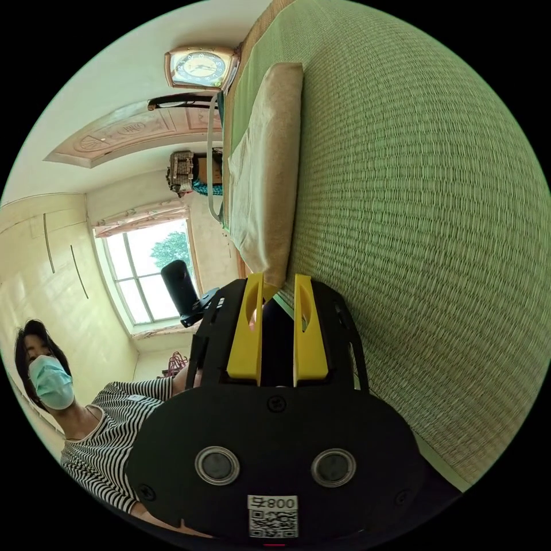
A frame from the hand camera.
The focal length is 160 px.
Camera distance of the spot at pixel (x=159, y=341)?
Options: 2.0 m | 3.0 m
3.0 m

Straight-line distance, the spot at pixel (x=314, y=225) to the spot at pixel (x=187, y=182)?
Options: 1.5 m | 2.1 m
2.1 m

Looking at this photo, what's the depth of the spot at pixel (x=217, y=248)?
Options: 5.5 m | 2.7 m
2.7 m

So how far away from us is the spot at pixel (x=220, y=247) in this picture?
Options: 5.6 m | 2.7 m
2.7 m

